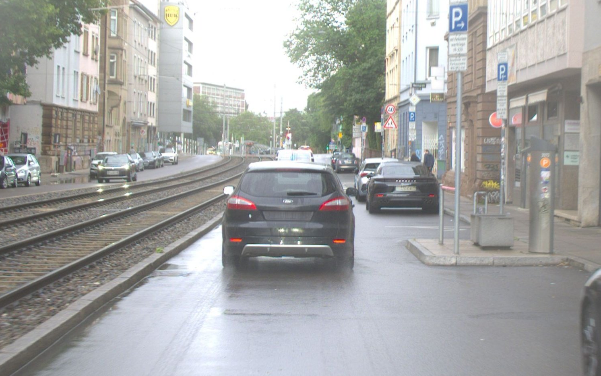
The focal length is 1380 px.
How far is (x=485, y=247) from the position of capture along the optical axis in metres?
22.7

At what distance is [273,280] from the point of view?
1765 cm

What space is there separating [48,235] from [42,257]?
4.50 m

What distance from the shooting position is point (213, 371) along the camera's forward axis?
998cm

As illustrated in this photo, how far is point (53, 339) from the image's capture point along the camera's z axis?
1093 cm

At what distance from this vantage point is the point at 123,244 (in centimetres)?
2472

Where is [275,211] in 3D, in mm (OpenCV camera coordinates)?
(-325, 300, 17653)

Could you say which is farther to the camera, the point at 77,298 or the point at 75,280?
the point at 75,280

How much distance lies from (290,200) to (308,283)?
1.12 metres

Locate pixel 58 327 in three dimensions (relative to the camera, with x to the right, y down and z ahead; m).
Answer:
(-2.08, 1.18, 11.84)

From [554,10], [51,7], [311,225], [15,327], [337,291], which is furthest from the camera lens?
[51,7]

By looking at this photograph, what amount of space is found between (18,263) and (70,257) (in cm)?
147

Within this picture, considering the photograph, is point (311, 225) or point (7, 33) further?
point (7, 33)

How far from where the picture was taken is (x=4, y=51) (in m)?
64.4

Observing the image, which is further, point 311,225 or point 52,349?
point 311,225

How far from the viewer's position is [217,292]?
1569 centimetres

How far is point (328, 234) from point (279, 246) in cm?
64

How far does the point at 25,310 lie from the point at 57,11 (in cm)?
5051

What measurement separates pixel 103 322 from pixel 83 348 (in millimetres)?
1783

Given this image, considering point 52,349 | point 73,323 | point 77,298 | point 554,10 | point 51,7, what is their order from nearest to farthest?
point 52,349
point 73,323
point 77,298
point 554,10
point 51,7

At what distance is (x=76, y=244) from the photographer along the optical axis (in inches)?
951

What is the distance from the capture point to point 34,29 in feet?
209

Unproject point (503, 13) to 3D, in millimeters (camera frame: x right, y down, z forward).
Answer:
(6432, -5473, 43591)
